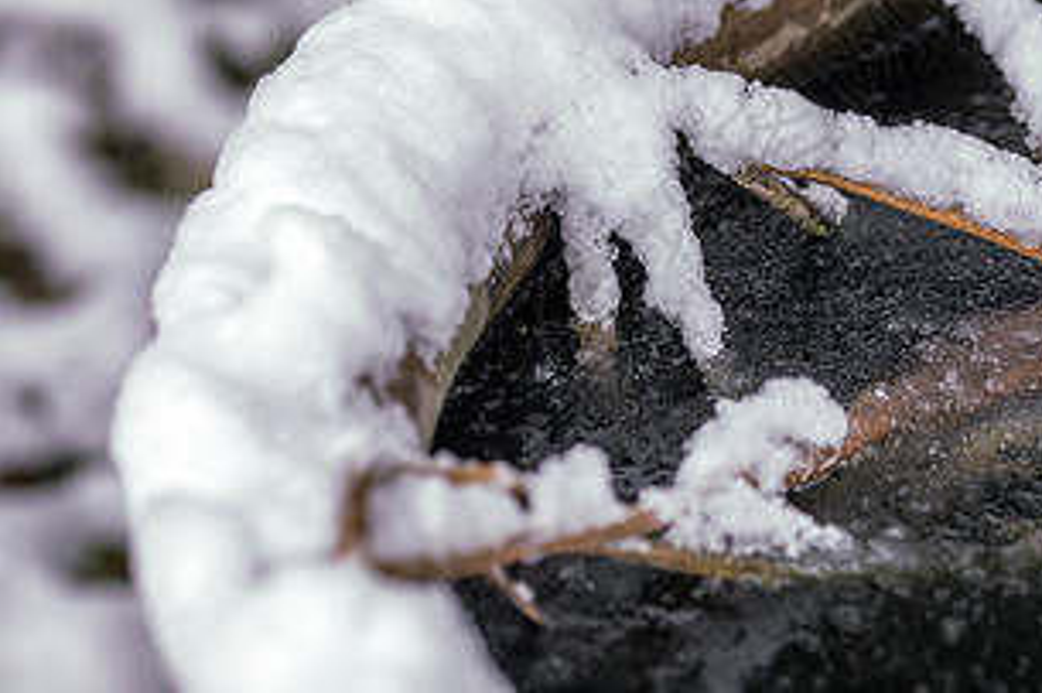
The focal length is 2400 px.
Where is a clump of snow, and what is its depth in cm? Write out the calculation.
Location: (753, 472)
Edge pixels: (695, 544), (821, 390)
Apparent span = √((821 - 695)² + (544 - 390)²) = 199 px
Physical span ≈ 4.3 cm
Depth = focal length · physical span / apparent span = 2400 · 4.3 / 199 = 51.9 cm
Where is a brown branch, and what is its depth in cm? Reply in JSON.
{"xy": [1006, 244], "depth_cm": 59.7}
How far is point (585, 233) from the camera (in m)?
0.585
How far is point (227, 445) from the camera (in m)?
0.464
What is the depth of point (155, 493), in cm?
46.1
